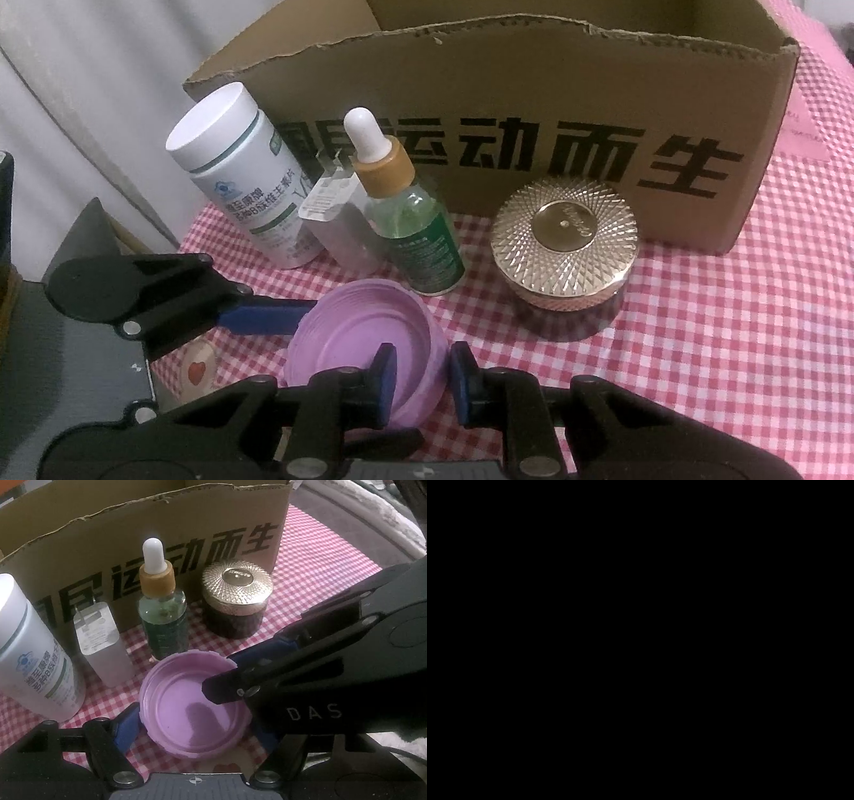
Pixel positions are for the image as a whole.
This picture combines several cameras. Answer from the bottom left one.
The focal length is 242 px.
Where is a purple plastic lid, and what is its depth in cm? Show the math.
Position in the image: (193, 707)
Edges: (176, 653), (208, 758)
Size in pixels = √((208 − 176)² + (758 − 653)²) = 110 px
Actual size ≈ 6.9 cm
Distance from the camera = focal length × actual size / size in pixels = 242 × 6.9 / 110 = 15.2 cm
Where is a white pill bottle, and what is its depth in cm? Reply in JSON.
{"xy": [14, 649], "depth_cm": 9.6}
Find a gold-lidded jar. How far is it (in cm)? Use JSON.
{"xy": [237, 597], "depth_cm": 16.7}
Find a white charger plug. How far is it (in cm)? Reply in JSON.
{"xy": [100, 643], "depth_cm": 14.3}
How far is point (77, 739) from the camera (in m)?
0.088
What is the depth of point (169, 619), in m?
0.147
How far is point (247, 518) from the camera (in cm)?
16.9
